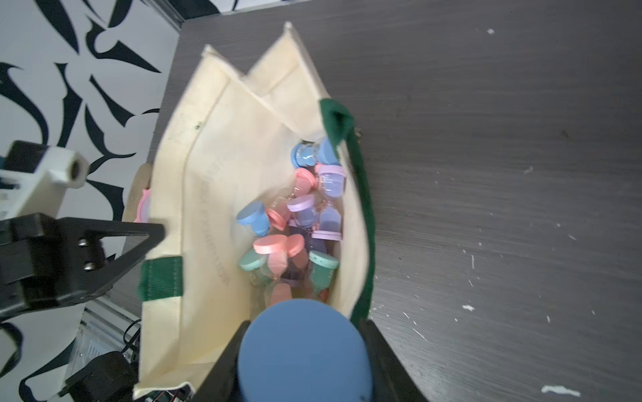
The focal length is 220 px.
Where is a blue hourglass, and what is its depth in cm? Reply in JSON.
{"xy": [302, 365], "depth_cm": 6.8}
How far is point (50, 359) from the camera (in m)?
0.521
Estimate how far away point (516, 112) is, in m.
0.316
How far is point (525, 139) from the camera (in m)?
0.307
